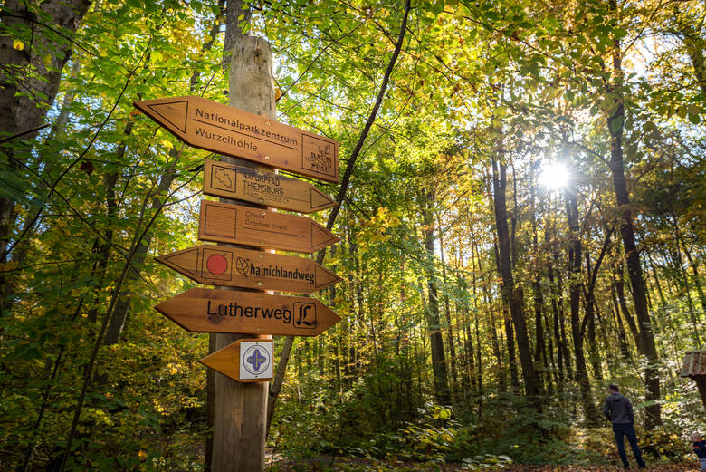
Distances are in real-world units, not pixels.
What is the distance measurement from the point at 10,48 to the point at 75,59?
21.9ft

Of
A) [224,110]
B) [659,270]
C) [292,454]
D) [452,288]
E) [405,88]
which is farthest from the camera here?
[659,270]

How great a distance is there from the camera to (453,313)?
19.3 m

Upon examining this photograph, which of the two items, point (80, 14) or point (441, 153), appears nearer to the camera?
point (80, 14)

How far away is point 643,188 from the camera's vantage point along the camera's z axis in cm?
1196

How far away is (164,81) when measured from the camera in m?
4.41

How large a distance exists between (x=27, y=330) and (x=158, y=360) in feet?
18.1

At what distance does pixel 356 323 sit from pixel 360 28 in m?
8.96

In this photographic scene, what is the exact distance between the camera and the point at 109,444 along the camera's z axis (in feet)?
16.4

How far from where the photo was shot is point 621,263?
1461 cm

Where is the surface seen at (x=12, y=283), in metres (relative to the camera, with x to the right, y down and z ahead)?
(-4.11, 0.57, 4.68)

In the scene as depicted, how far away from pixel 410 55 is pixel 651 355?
31.4 feet

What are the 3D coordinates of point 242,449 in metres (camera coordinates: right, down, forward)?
(-0.61, 1.17, 2.13)

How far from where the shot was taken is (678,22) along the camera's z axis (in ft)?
25.2

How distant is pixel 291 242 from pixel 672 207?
12816mm

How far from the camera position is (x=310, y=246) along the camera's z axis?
8.26 feet

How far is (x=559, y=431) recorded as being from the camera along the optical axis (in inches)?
424

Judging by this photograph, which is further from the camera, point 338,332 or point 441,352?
point 441,352

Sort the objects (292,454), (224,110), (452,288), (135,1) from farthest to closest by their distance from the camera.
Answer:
1. (452,288)
2. (292,454)
3. (135,1)
4. (224,110)

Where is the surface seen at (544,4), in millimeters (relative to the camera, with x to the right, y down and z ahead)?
(1908, -2310, 3867)

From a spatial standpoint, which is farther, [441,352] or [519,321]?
[441,352]

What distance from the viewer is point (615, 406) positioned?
7270 millimetres

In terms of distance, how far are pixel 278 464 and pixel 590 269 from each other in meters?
15.1
